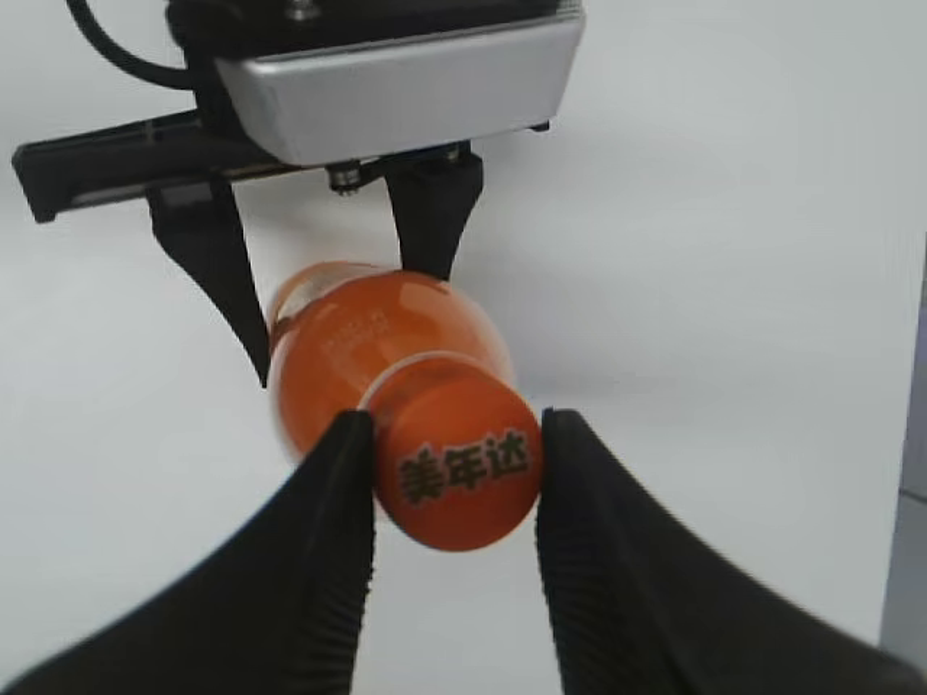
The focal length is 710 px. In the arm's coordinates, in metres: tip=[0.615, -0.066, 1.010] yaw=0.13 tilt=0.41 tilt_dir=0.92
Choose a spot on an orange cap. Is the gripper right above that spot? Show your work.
Orange cap: pixel (459, 466)
Spot straight below the gripper: (460, 470)
Offset right in the image: about -0.003 m
Offset up in the image: about 0.003 m
Image right, in the arm's axes = (cos(yaw), sin(yaw)) = (cos(0.13), sin(0.13)) = (0.992, 0.130)
Image up, in the arm's axes = (-sin(yaw), cos(yaw)) = (-0.130, 0.992)
Move = offset right * image right + offset up * image up = -0.003 * (0.992, 0.130) + 0.003 * (-0.130, 0.992) = (-0.003, 0.003) m
Target = tip + move = (0.615, -0.066) + (-0.003, 0.003) = (0.612, -0.063) m
Distance to move = sqrt((-0.003)^2 + 0.003^2) = 0.004 m
Lined up (within 0.02 m)? 0.004 < 0.02, so yes
